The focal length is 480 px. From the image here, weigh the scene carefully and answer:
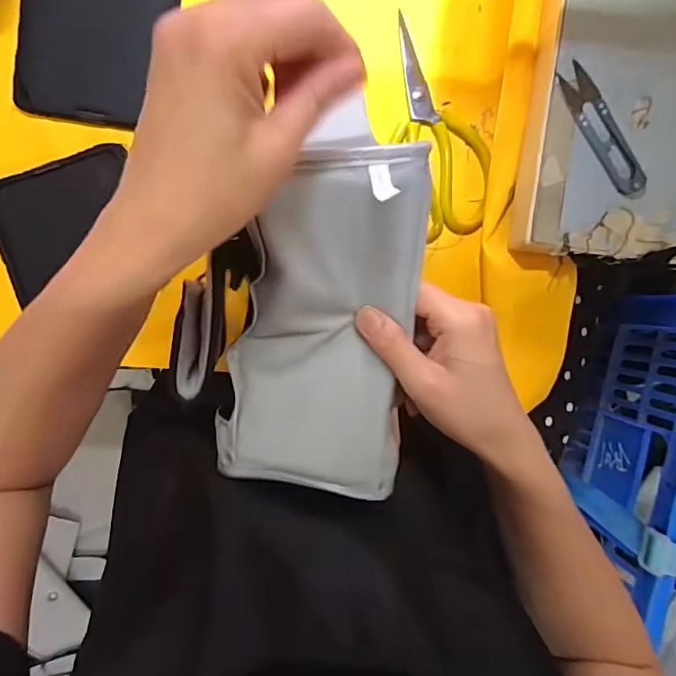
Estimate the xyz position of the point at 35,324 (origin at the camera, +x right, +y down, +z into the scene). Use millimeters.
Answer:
(-146, -7, 221)

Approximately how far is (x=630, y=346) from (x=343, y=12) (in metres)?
0.524

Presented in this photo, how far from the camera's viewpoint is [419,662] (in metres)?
0.224

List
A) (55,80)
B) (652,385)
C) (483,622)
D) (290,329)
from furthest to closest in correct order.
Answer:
1. (652,385)
2. (55,80)
3. (290,329)
4. (483,622)

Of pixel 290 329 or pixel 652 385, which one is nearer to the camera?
pixel 290 329

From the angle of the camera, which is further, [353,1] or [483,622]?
[353,1]

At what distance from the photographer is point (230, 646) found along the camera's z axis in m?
0.206

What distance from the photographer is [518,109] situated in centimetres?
39.2

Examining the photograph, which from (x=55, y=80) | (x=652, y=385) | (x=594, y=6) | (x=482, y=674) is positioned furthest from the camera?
(x=652, y=385)

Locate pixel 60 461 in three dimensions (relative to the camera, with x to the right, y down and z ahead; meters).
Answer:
(-0.181, 0.080, 0.303)

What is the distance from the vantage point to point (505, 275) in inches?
16.15

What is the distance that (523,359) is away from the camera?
43.8 centimetres

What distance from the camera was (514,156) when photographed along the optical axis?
0.397 meters

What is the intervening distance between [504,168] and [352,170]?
0.671ft

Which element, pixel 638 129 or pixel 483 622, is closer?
pixel 483 622

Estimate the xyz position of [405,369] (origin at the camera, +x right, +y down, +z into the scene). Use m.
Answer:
(0.040, 0.019, 0.294)

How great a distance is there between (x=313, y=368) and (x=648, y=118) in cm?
30.3

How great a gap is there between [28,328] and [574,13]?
1.337ft

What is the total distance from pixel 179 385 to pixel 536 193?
0.952 feet

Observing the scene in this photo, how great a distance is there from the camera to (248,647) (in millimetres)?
204

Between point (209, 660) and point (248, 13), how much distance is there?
10.03 inches

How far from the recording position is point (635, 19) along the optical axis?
0.352 metres

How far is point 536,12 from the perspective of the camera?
0.382m
